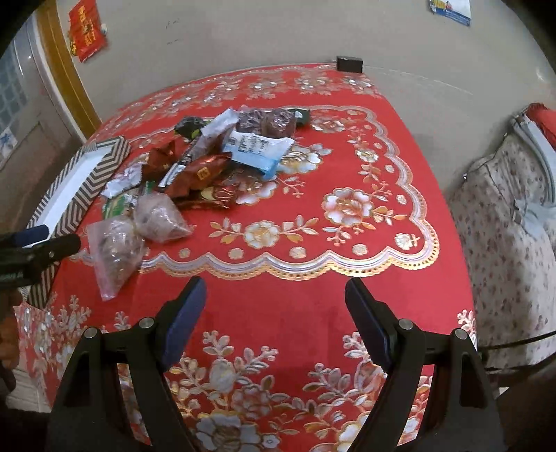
Query: Is the separation between pixel x=343, y=266 and the camera under 40 cm? Return a boolean.
Result: true
Query: How far from the camera would you say pixel x=240, y=80 is in cm?
Result: 42.9
Query: For my depth test, please say which of pixel x=116, y=186 and pixel x=293, y=273 is the farther object.
Result: pixel x=116, y=186
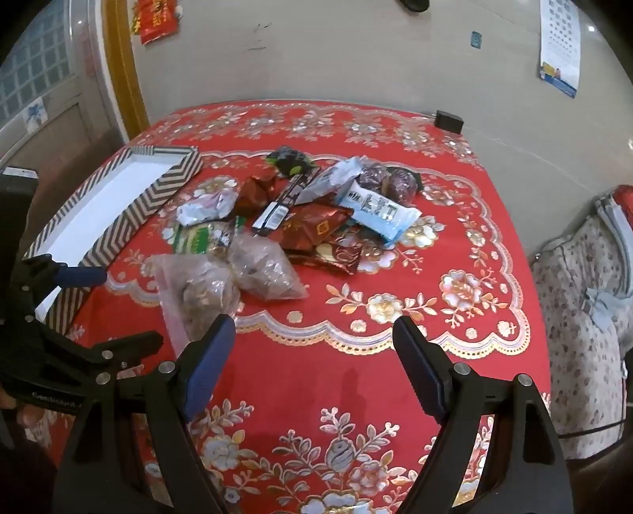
Query: Is the separation between pixel x=240, y=168 and the camera under 10 cm? Return a boolean.
Result: false
Query: How far from the camera would you say pixel x=184, y=184 is in cm?
Result: 30.5
Query: For my depth test, please say which of pixel x=196, y=293 and pixel x=225, y=169 is the farther object.
Result: pixel x=225, y=169
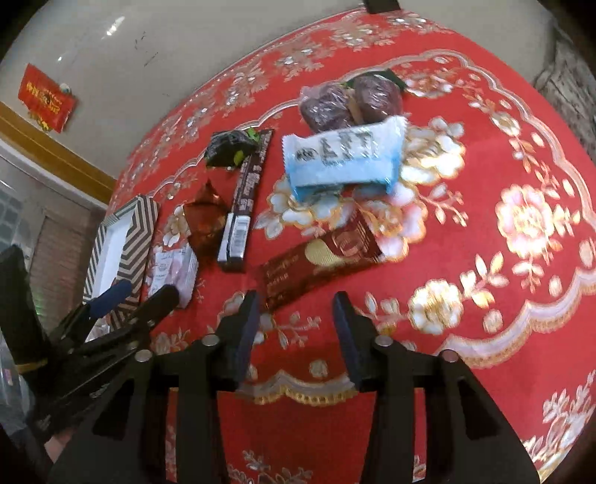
Query: Is the separation between pixel x=320, y=279 and the camera under 20 cm? Return a boolean.
Result: true
Query: How far from the camera would you say pixel x=352, y=177 is in cm?
Result: 12.8
Query: For my depth test, please say which of pixel x=478, y=185 and pixel x=385, y=359 is the farther object.
Result: pixel x=478, y=185
